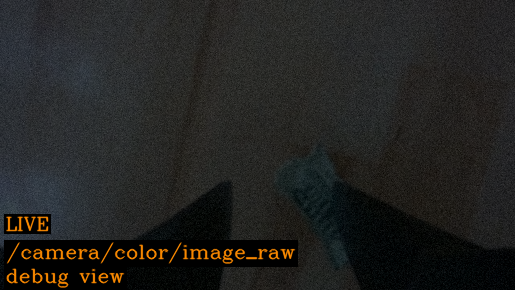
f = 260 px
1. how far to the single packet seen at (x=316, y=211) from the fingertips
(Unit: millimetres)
26
